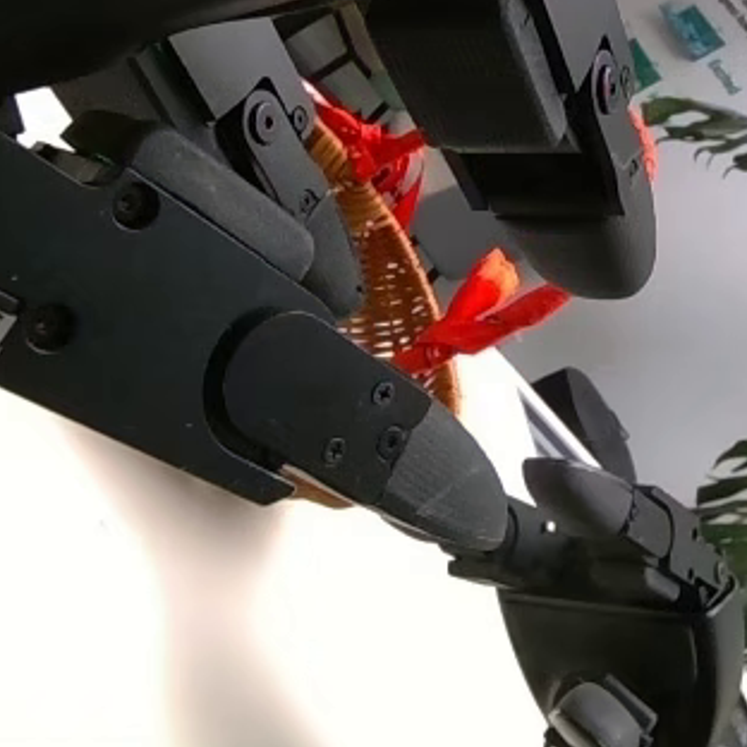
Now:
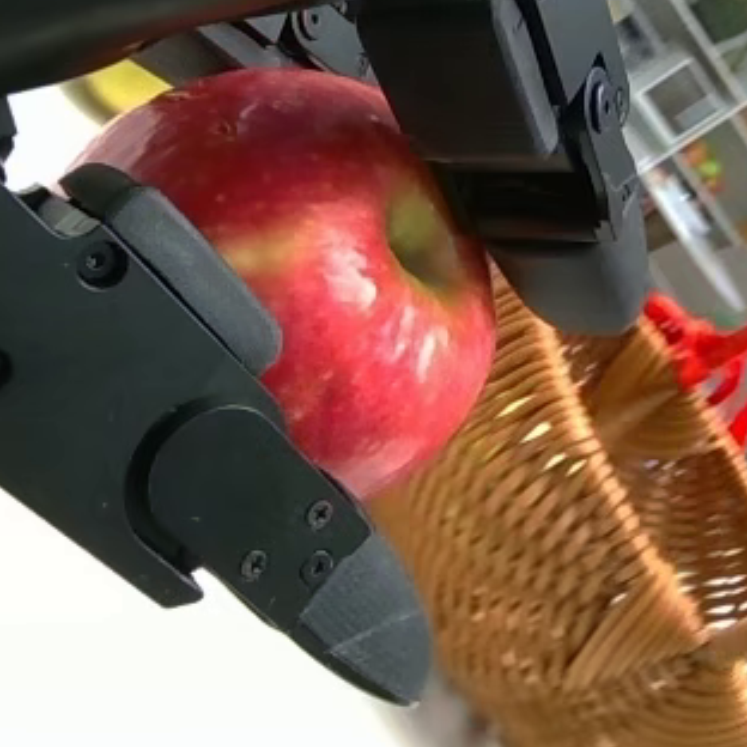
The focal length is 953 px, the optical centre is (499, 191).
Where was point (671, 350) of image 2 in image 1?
[349, 150]
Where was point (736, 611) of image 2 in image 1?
[395, 345]
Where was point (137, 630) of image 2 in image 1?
out of view
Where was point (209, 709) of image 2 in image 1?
out of view
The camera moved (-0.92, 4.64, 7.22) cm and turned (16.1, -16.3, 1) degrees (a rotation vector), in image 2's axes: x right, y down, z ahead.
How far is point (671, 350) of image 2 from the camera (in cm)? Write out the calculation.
Match in image 1: (349, 150)
Lens distortion: small
Corrected for the turn = (349, 150) rotated by (-16.1, 16.3, -1) degrees = (625, 424)
Parallax in y = 424 - 350 = 74 px
Pixels from centre = 424 - 191 = 233 px
Depth = (focal length * move down - pixels from centre * move ahead) / parallax = (953 * 4.64 - 233 * 7.22) / 74 = (4421.92 - 1682.26) / 74 = 2739.66 / 74 = 37.0 cm
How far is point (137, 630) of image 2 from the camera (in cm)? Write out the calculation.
Match in image 1: out of view, so can't triangulate
Depth ≈ 20.3 cm
